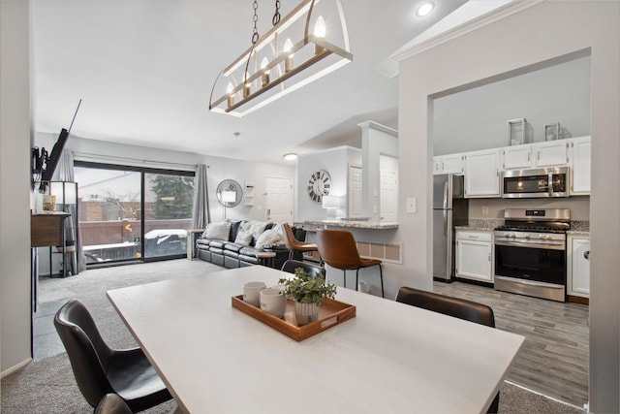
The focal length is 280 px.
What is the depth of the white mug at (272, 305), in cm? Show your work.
Opposite edges: (274, 288), (274, 316)
True size ≈ 11.6 cm
Size in the image = 316 − 288 = 28 px
Distance from the camera = focal length × true size ÷ size in the image = 280 × 11.6 ÷ 28 = 116.0 cm
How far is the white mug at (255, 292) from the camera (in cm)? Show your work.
Opposite edges: (256, 281), (256, 306)
True size ≈ 11.5 cm
Size in the image = 306 − 281 = 25 px
Distance from the camera = focal length × true size ÷ size in the image = 280 × 11.5 ÷ 25 = 128.8 cm
